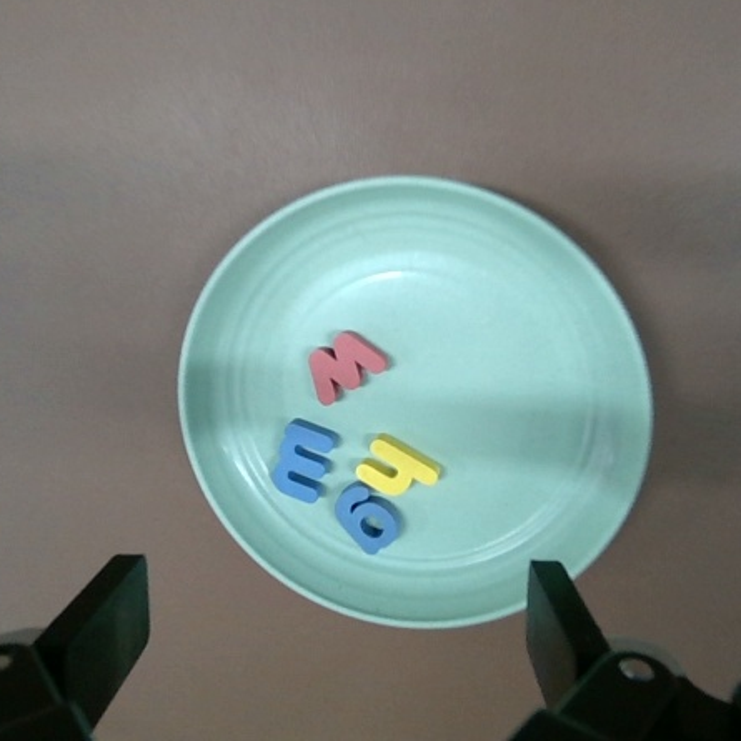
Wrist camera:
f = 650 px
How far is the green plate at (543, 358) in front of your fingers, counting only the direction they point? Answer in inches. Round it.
5 inches
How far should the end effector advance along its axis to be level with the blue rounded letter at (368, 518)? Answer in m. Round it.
0.14 metres
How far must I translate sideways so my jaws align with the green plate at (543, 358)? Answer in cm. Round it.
right: 8 centimetres
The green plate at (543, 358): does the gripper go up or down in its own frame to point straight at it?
up
